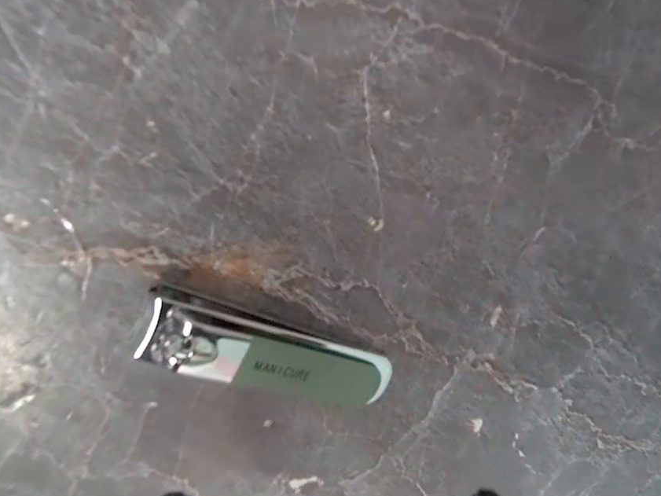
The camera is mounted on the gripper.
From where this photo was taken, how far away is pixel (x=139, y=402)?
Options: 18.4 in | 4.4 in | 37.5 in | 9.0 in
4.4 in
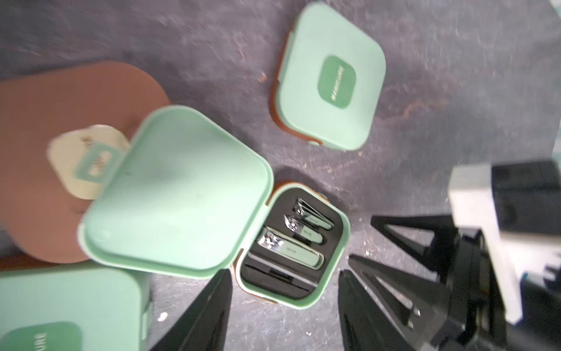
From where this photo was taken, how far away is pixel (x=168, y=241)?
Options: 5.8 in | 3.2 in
5.8 in
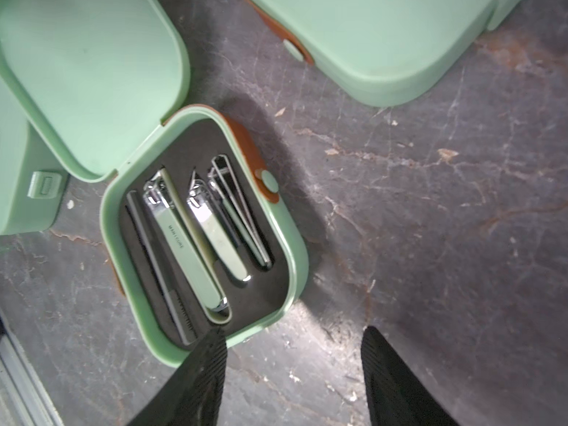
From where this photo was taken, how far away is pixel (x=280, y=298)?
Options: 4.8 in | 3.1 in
4.8 in
